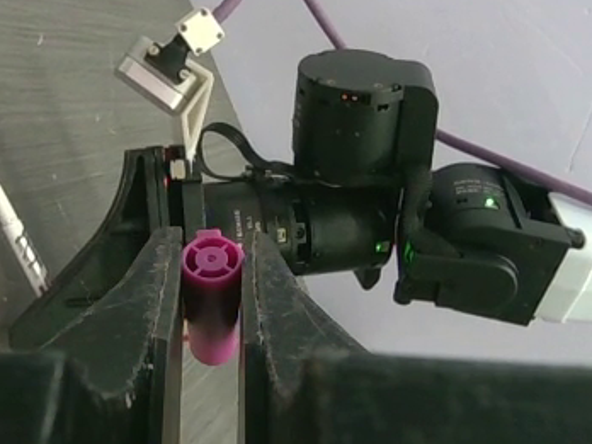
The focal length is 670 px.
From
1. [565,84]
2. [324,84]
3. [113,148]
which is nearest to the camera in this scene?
[324,84]

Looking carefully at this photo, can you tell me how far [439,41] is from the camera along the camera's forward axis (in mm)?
759

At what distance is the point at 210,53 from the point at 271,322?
725mm

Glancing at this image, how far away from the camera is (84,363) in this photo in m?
0.075

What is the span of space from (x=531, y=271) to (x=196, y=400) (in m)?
0.261

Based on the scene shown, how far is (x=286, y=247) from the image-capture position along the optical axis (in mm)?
350

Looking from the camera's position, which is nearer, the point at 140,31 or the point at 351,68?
the point at 351,68

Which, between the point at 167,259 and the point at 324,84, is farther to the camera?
the point at 324,84

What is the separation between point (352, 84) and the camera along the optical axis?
321 millimetres

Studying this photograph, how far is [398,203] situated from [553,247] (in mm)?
77

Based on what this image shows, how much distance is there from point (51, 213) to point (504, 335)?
0.574 m

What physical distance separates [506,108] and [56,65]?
0.496 m

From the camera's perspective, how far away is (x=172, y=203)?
32.9 centimetres

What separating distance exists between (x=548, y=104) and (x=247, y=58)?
346 mm

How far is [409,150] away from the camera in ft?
1.128

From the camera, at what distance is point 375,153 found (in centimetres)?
34.1

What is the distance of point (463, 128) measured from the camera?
0.771m

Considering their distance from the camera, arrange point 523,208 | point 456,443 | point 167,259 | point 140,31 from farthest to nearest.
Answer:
point 140,31 → point 523,208 → point 167,259 → point 456,443

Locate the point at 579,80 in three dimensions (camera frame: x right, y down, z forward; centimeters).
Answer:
(29.7, -15.1, 73.2)

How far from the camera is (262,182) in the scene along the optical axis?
36.2cm

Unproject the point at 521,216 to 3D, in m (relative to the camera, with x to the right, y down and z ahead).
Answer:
(0.113, -0.003, 0.352)

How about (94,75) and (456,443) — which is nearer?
(456,443)

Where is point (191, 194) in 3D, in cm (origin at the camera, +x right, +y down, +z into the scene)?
(-5.2, -1.4, 32.5)
